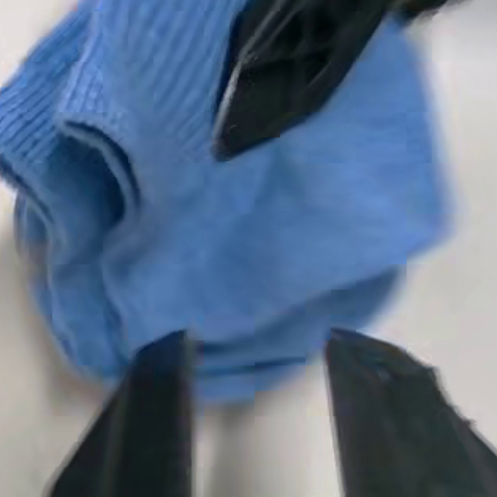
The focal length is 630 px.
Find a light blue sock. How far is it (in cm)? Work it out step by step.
Pixel: (284, 242)
Edges: (43, 41), (377, 309)
Size in the image = √((377 − 43)² + (309 − 41)²) = 428 px
Real size ≈ 8.3 cm
Depth = focal length × real size / size in the image = 630 × 8.3 / 428 = 12.2 cm
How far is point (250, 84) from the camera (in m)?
0.123
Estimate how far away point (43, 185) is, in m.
0.103
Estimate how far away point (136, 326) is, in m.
0.121
